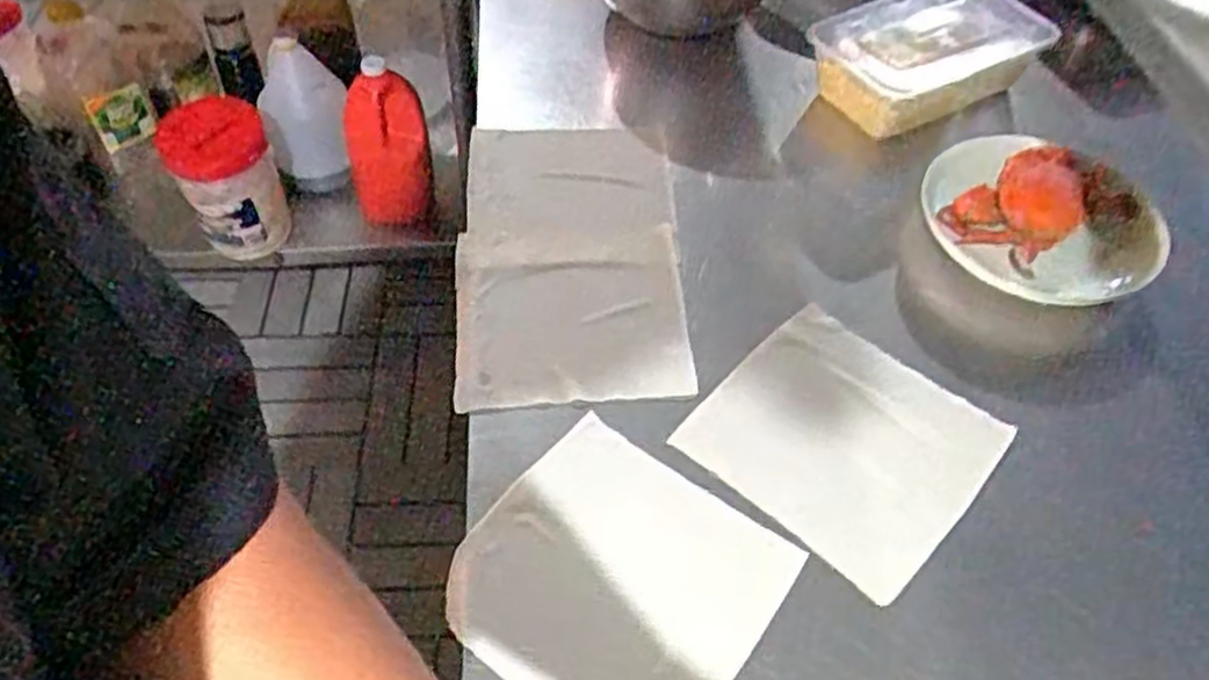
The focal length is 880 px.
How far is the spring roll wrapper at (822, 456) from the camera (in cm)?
72.3
